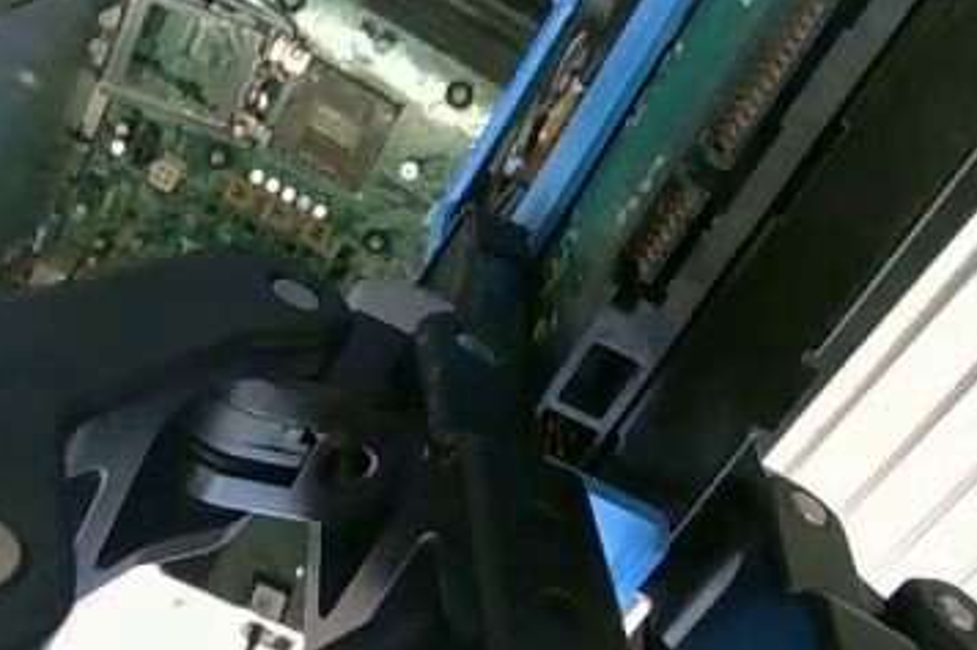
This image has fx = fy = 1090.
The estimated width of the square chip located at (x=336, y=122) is 43 mm.
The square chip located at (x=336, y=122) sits 446 mm from the camera.
